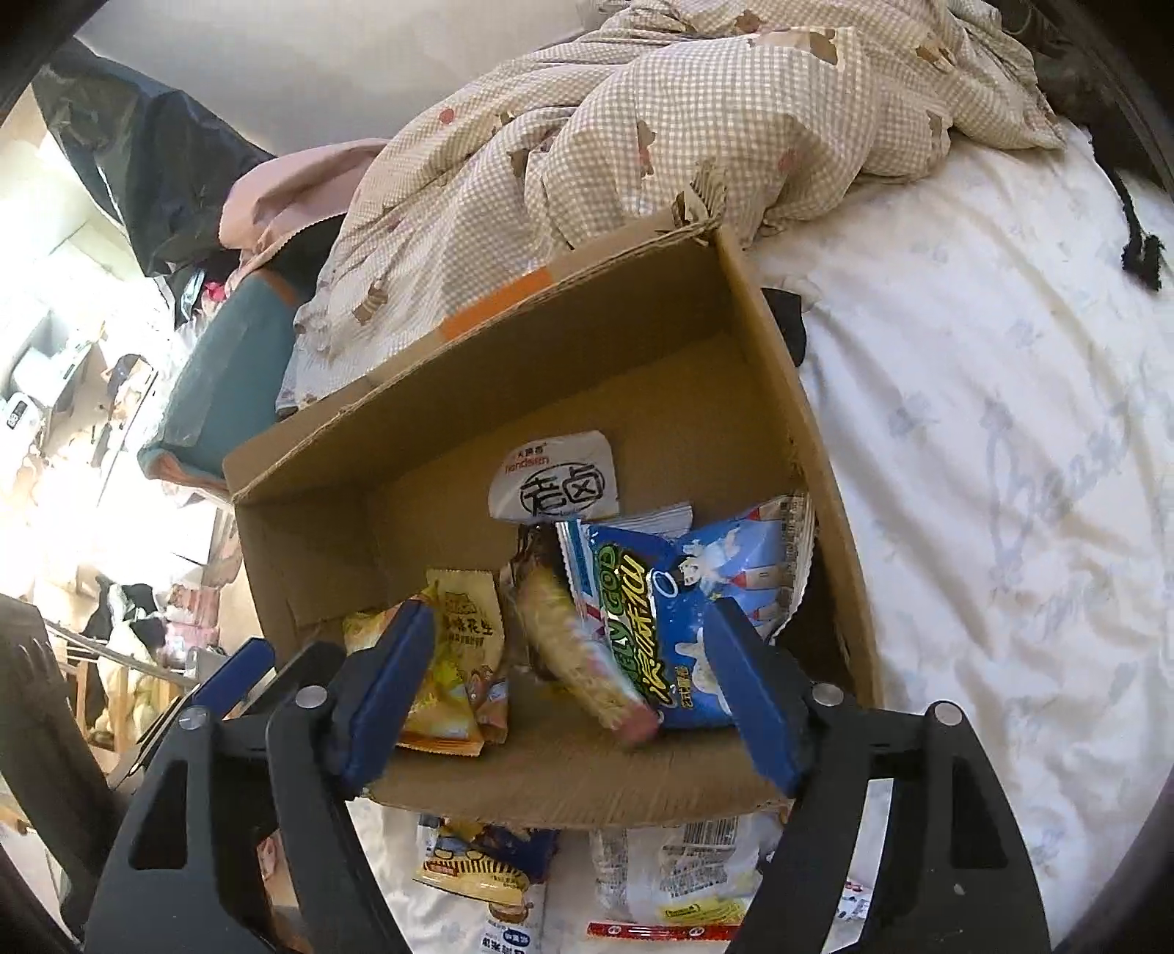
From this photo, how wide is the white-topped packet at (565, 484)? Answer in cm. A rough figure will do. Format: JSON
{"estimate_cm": 4}
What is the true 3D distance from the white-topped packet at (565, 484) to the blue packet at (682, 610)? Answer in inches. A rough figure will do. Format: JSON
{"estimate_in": 4}
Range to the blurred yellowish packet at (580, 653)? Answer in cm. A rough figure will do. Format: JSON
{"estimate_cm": 20}
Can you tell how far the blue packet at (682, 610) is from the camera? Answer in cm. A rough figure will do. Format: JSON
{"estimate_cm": 16}
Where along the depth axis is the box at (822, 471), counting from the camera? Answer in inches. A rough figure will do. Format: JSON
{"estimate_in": 4}
